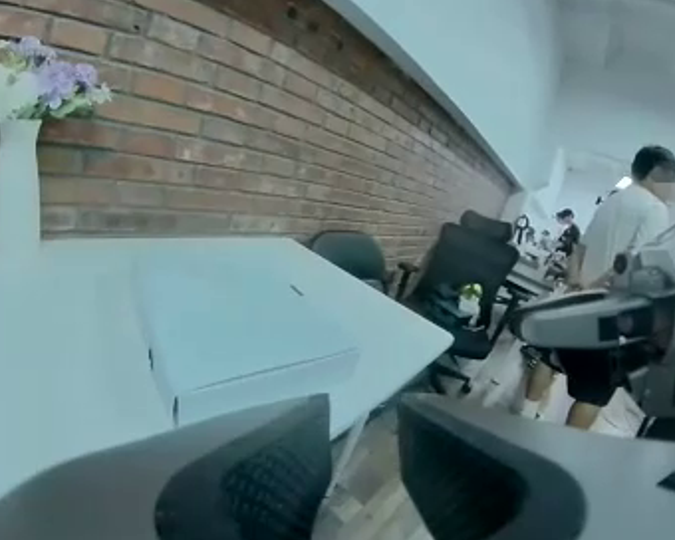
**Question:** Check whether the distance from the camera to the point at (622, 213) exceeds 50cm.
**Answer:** yes

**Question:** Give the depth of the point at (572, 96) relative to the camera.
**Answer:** roughly 254.8cm

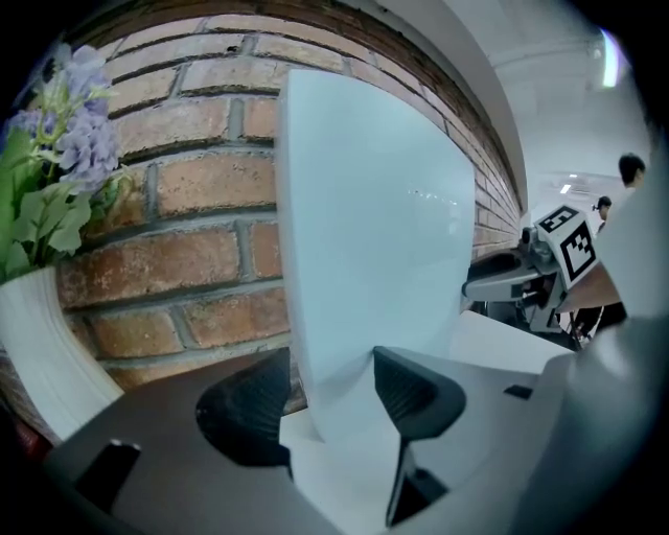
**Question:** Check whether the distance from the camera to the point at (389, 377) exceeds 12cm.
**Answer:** no

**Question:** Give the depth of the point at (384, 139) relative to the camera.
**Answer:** roughly 8.2cm

